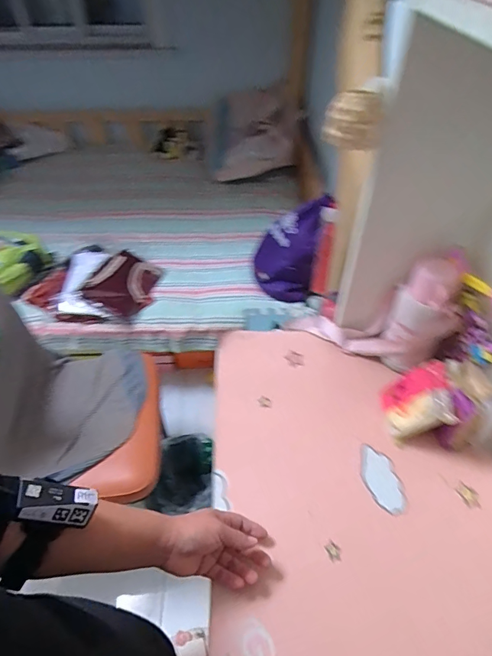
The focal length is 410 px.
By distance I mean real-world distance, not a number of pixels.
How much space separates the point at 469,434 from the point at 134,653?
54.3 centimetres

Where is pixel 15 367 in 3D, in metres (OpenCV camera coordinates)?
(-0.582, 0.099, 1.027)

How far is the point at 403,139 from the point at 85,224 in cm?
163.6

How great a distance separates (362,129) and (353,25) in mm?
998

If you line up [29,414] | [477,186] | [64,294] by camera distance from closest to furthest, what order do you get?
[477,186] < [29,414] < [64,294]

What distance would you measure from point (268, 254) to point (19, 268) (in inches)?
37.27

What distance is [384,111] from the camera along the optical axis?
516 millimetres

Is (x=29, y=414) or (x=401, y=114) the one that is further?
(x=29, y=414)

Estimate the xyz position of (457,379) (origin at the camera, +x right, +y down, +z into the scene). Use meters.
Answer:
(0.315, 0.077, 0.604)

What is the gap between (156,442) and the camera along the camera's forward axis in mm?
1037

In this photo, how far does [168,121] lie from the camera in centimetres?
209.5

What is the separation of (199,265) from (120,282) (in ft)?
1.082

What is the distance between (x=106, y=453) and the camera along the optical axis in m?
1.002

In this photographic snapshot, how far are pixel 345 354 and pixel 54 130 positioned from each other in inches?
85.76

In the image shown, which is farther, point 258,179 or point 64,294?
point 258,179

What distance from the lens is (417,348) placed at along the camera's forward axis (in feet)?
2.224

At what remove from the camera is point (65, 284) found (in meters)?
1.495

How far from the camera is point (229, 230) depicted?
1795 mm

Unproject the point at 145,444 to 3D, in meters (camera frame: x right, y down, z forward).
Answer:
(-0.255, 0.293, 1.027)

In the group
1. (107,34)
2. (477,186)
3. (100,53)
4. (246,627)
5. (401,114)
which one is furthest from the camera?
(100,53)

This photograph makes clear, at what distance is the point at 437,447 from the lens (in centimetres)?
64.0

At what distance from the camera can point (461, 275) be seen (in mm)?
600

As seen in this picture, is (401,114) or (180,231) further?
(180,231)
